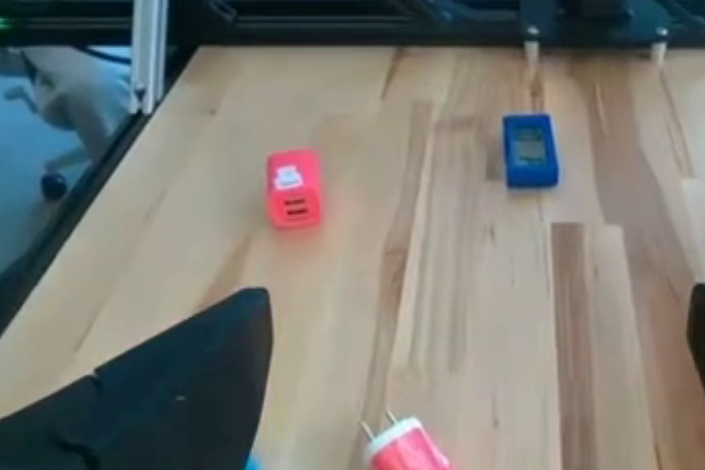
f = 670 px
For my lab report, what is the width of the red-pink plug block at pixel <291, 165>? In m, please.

about 0.035 metres

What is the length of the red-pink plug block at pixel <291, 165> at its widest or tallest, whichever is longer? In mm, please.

about 51 millimetres

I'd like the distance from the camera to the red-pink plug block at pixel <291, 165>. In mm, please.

about 438 millimetres

